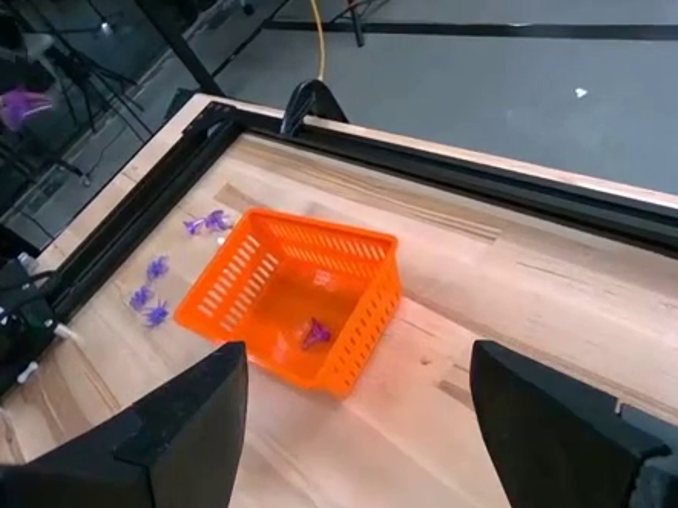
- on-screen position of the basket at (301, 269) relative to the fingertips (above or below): Above
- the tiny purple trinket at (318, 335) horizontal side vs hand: Left
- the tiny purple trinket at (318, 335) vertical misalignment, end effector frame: 0.12 meters down
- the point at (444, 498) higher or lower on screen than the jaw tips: Lower
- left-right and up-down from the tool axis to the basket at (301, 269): 0.03 meters left, 0.09 meters down
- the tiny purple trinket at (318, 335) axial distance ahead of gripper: 0.24 meters
